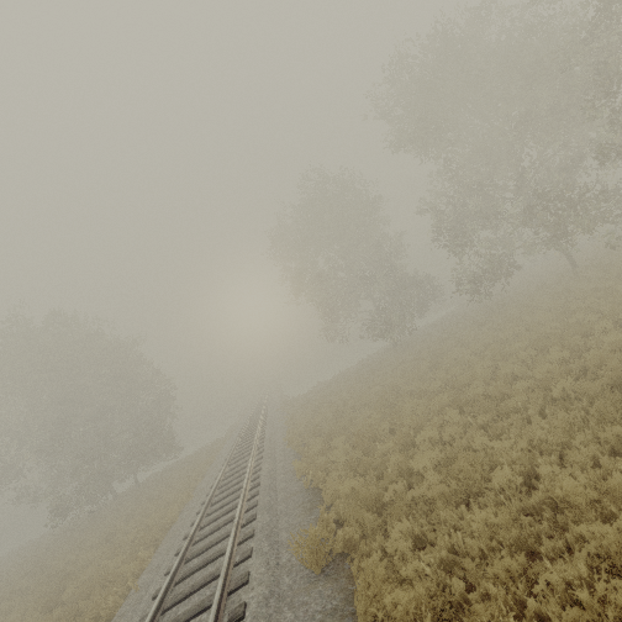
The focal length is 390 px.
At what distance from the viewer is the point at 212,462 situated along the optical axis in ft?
87.9

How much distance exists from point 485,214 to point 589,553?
21.2 metres

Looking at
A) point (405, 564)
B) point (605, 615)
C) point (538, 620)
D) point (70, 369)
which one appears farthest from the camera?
point (70, 369)

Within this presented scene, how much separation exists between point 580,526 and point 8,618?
20414 mm

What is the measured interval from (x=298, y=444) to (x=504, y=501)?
11.9 metres

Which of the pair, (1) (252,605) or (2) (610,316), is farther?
(2) (610,316)

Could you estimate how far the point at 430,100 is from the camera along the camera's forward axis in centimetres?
2275

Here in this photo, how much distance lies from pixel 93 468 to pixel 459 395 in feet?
91.5

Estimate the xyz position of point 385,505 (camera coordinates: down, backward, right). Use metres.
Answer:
(4.28, -8.84, 1.69)

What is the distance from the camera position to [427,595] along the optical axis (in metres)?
5.17

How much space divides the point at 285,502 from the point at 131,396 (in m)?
27.6

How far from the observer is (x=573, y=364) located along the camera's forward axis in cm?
1019

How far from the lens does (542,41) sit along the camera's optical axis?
20.0m

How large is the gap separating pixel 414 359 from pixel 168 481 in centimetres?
2036

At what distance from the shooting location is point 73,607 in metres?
13.9

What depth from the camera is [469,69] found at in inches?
857

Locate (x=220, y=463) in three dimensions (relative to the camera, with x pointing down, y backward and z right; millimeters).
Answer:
(8935, -24269, -5226)

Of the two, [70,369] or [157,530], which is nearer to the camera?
[157,530]

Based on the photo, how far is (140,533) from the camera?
17.6 metres

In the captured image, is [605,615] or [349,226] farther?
[349,226]

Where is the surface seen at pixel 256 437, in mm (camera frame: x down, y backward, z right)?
(7458, -24192, -3141)

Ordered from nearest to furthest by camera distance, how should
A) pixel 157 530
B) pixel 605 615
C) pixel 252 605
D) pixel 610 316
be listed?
pixel 605 615 < pixel 252 605 < pixel 610 316 < pixel 157 530
